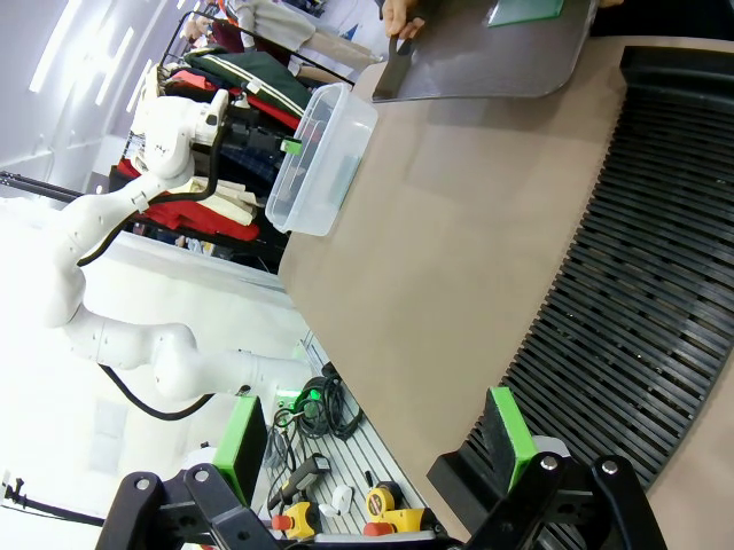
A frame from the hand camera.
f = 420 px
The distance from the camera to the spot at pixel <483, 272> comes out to 18.5 inches.
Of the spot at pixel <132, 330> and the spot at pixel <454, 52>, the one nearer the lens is the spot at pixel <454, 52>.
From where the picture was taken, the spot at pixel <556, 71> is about 13.5 inches away.
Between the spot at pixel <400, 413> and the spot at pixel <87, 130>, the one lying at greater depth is the spot at pixel <87, 130>.
